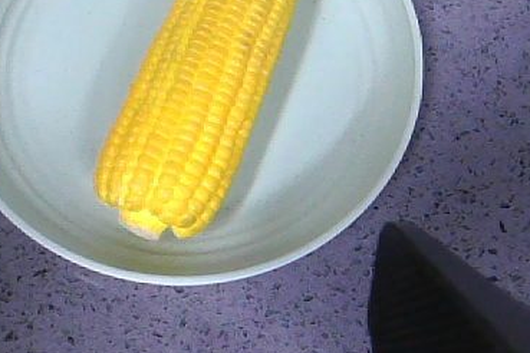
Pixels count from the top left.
Prompt: After spinning the image a half circle, would the corn lie right or left of centre?
Response: Right

Prompt: Sorting the image centre and the corn by x ascending, which comes first, the object or the centre?
Response: The object

Prompt: Which half of a mirrored copy of this photo contains the pale plate at (62, 6), left or right?
Response: Right

